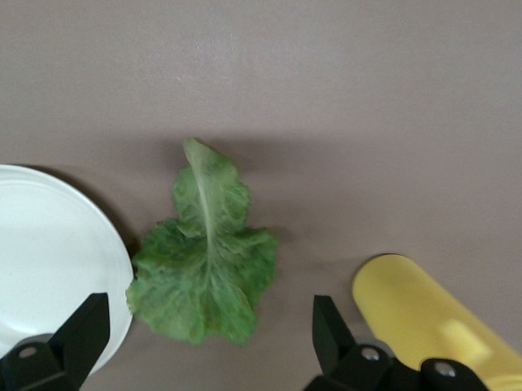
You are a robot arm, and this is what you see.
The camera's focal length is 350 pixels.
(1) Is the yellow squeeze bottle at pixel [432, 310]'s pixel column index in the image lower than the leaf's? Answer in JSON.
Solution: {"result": "no"}
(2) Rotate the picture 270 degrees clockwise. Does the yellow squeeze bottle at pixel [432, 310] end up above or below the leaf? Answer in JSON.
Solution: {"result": "above"}
